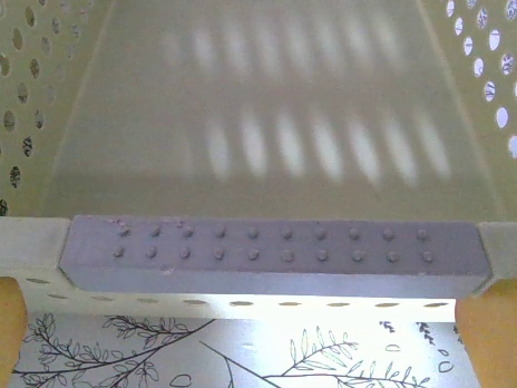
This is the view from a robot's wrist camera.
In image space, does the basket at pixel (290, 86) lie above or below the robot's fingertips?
In the shot, the basket at pixel (290, 86) is above the robot's fingertips.

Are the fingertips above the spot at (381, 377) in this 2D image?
Yes.

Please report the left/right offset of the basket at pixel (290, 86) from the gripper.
For the basket at pixel (290, 86): 2.8 cm right.

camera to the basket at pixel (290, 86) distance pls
The camera is 21.9 cm from the basket at pixel (290, 86).

